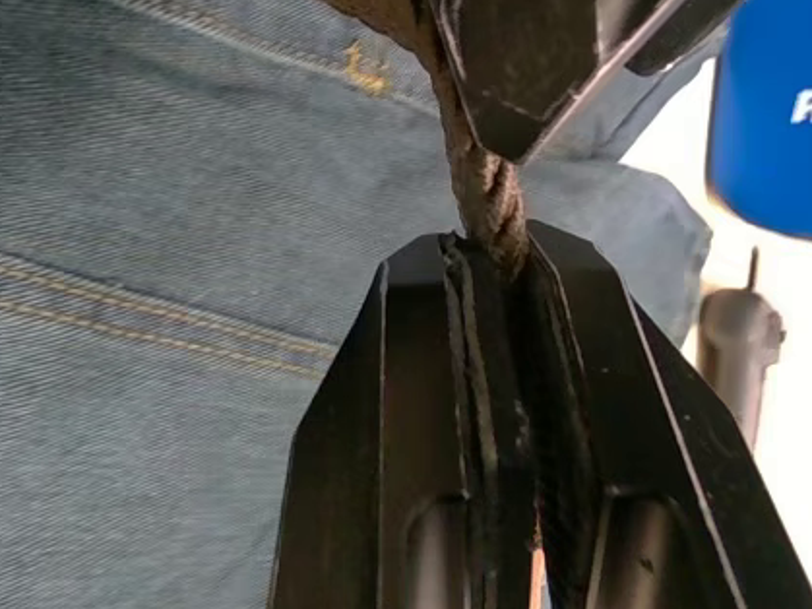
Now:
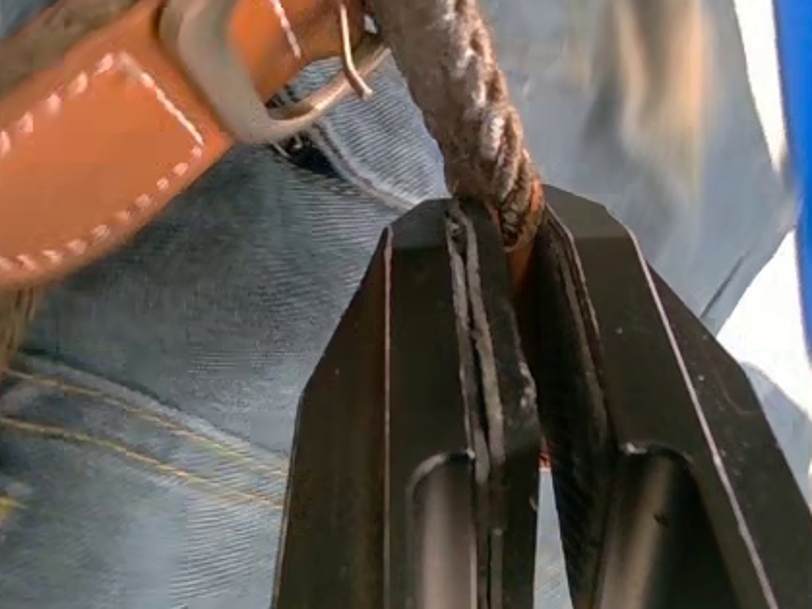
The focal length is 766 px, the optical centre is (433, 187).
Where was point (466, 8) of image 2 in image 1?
moved
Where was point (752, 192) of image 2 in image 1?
hidden
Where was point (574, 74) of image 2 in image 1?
out of view
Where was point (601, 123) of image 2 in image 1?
out of view
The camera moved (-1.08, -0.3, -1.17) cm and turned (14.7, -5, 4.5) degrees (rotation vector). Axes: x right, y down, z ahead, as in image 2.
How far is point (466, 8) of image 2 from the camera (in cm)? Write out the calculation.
Same point in image 1: it moved, so can't triangulate
Depth ≈ 7.9 cm
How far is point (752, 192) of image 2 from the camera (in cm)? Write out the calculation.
Same point in image 1: hidden, so can't triangulate
Depth ≈ 41.8 cm
